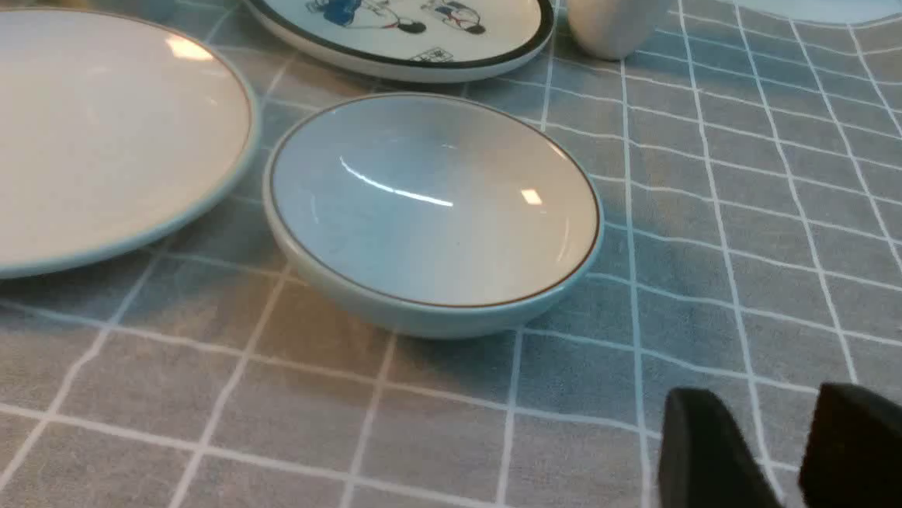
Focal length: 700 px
The width across the bowl works out to 0.127 m.
Measured in 3D, the distance from the bowl near (435, 211) to the plate near (100, 133) is 0.147 m.
From the viewpoint of this photo, the plate is 0.305 m away.
